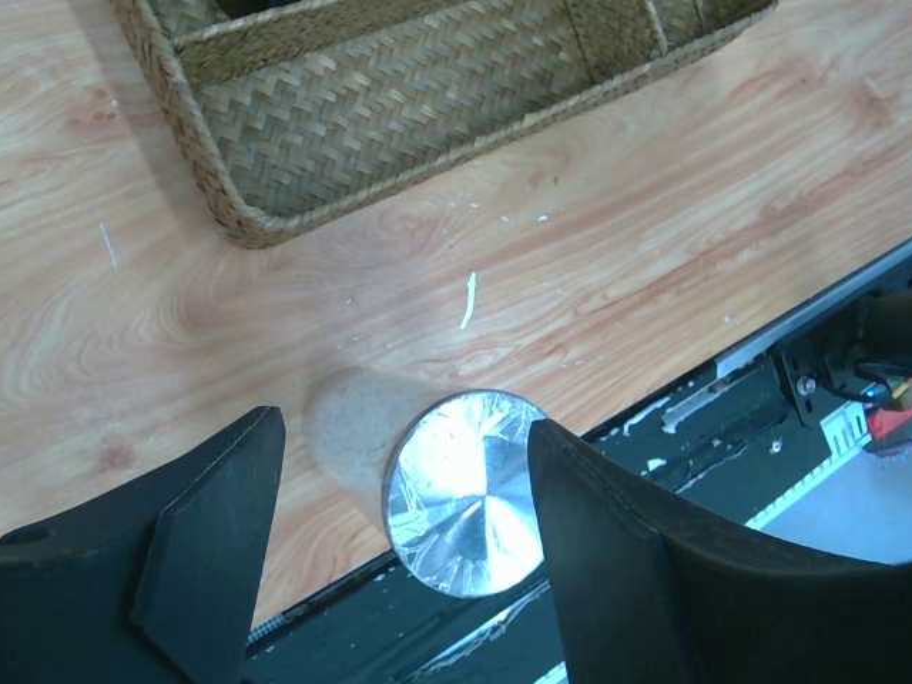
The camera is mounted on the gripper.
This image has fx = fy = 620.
### With a tolerance of 2 centimeters, is the gripper pointed at the woven tray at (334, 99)? Yes or no?
no

### How much approach distance remains between the fingertips and the woven tray? Tell me briefly.
Looks like 23.4 centimeters.

